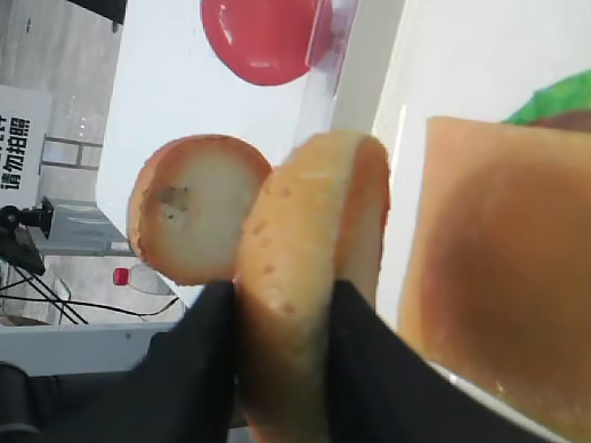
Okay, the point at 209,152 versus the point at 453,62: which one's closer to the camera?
It's the point at 453,62.
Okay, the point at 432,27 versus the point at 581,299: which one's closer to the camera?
It's the point at 581,299.
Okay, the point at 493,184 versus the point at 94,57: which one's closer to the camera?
It's the point at 493,184.
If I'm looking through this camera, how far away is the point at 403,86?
Its depth is about 28.4 cm.
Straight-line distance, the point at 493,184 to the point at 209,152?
It comes to 18.3 cm.
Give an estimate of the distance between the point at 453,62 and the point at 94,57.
Straight line: 418.2 cm.
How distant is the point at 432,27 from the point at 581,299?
Approximately 16.4 cm.
